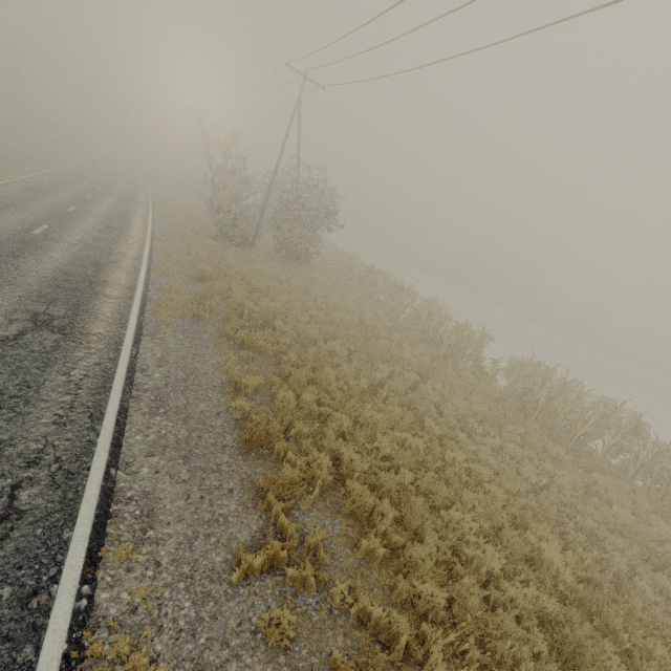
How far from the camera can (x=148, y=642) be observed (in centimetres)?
346

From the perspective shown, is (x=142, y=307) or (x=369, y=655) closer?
(x=369, y=655)

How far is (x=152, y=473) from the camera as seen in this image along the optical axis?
5.25m

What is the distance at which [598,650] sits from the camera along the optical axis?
463 cm

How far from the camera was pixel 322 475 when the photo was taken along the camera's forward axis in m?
5.98

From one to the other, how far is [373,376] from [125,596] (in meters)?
7.98

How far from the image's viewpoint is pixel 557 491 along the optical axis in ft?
27.0

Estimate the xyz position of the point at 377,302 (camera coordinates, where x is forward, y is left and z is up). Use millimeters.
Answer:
(20781, -2630, 2046)

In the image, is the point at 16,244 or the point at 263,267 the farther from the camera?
the point at 263,267

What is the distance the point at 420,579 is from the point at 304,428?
3280mm

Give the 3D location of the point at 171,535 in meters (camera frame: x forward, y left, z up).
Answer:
(4.50, 2.20, -2.68)

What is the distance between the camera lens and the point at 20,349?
650 centimetres

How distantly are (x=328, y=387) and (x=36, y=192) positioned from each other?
2102 cm

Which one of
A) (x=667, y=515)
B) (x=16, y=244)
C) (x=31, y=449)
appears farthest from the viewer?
(x=16, y=244)

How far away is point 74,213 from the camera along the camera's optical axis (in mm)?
17078

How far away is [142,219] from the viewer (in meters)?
21.4

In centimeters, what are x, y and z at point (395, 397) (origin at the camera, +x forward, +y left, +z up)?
(977, -176, -182)

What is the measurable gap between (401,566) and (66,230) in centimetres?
1721

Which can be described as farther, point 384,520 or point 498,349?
point 498,349

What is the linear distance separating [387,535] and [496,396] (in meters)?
8.64

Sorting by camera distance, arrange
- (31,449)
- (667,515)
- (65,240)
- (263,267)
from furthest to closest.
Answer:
(263,267) → (65,240) → (667,515) → (31,449)
